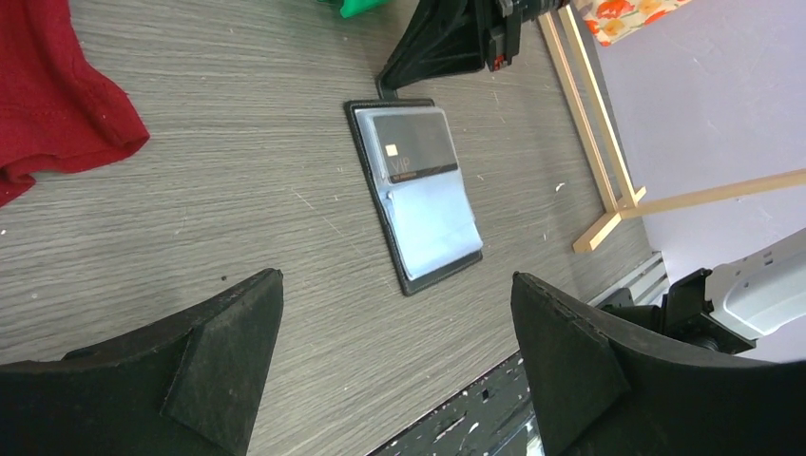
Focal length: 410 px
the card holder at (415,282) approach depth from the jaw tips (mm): 96
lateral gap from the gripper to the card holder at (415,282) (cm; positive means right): 1.3
